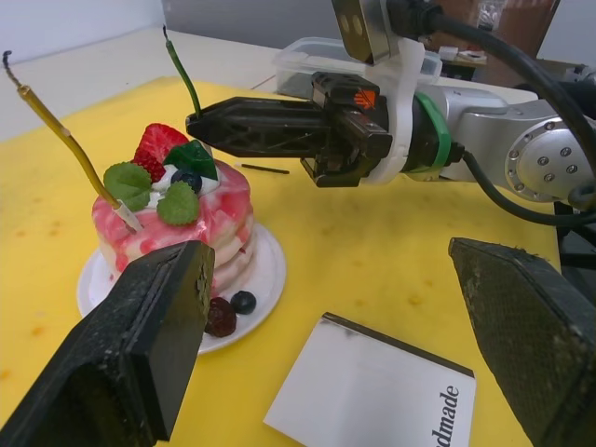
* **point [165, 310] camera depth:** 2.5 in
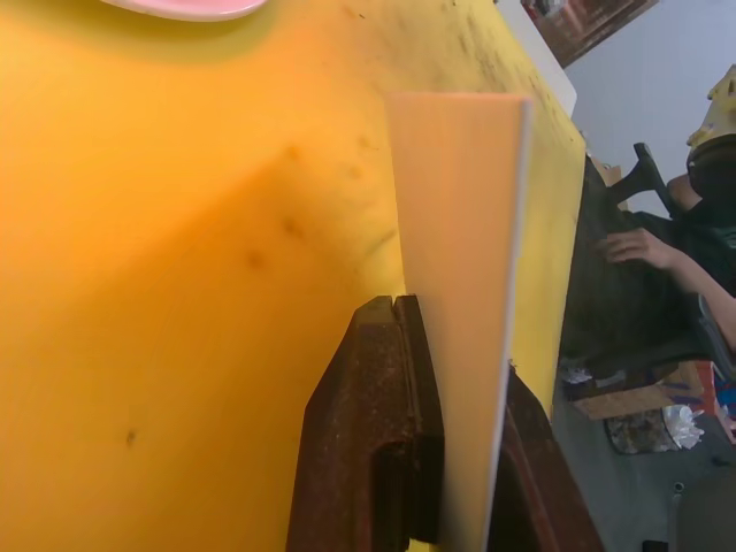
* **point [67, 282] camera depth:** 2.8 in
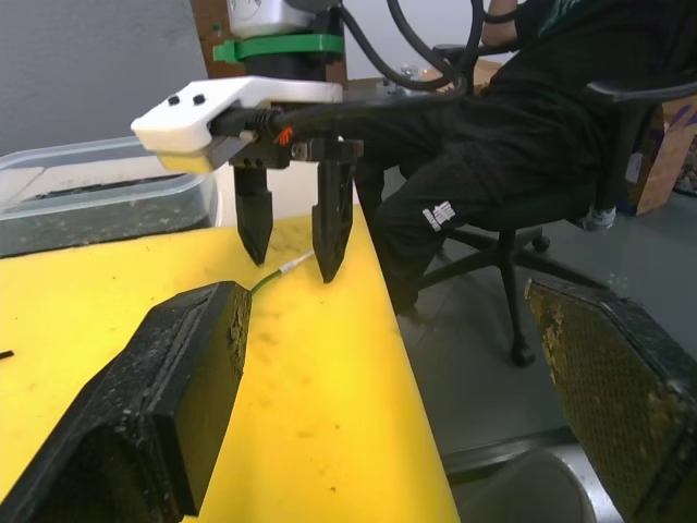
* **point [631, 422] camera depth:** 2.6 in
